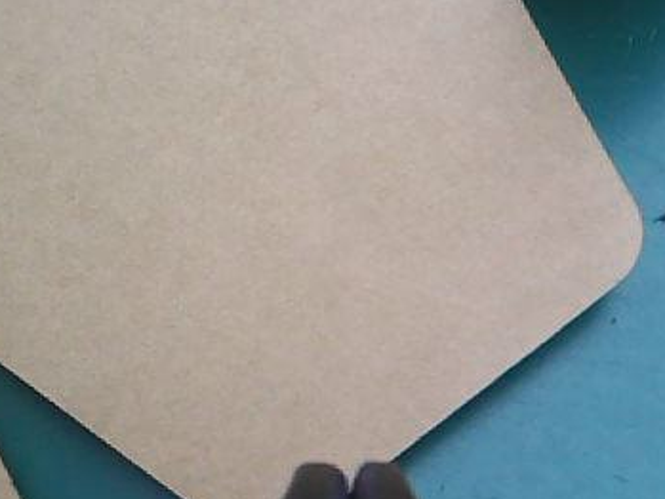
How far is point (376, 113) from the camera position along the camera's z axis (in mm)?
253

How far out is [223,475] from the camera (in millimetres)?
217

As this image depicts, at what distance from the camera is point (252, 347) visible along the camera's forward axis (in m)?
0.229

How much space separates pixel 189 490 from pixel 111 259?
62 millimetres

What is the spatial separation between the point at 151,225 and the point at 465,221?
8.1 centimetres

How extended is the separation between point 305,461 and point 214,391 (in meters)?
0.028

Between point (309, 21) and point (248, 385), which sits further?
point (309, 21)

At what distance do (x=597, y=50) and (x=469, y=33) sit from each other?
0.035 meters

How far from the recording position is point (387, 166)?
9.73 inches

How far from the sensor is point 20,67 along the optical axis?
262mm

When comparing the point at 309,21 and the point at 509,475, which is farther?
the point at 309,21

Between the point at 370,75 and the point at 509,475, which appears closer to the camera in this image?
the point at 509,475

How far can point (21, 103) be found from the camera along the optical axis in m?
0.258

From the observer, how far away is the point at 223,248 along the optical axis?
239mm

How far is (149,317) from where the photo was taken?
23.3cm

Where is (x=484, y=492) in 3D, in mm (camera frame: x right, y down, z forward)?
(35, 56, 215)

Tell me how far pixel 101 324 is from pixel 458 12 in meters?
0.129

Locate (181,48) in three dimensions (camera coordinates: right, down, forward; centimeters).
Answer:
(-4.2, -5.6, 26.3)

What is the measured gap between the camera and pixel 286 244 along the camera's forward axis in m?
0.239

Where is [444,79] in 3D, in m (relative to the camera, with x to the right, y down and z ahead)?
(0.030, -0.046, 0.257)
